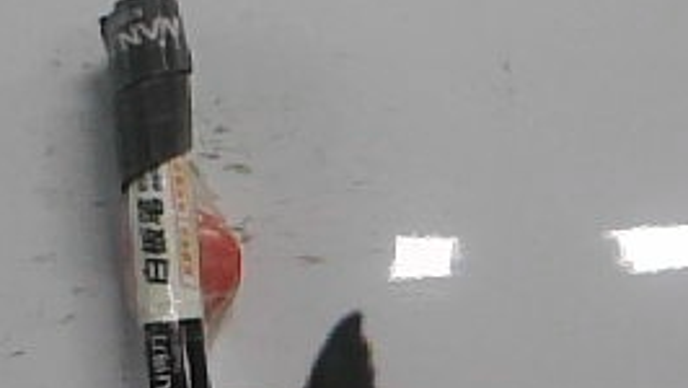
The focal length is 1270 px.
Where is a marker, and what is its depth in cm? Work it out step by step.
Pixel: (146, 47)
Edge pixels: (129, 241), (199, 233)
Span in the image = √((199 - 129)² + (241 - 233)²) = 70 px
True span ≈ 1.7 cm
Distance from the camera = focal length × true span / span in the image = 1270 × 1.7 / 70 = 30.8 cm
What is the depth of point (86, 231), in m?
0.329
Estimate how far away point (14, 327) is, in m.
0.326
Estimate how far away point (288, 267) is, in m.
0.328
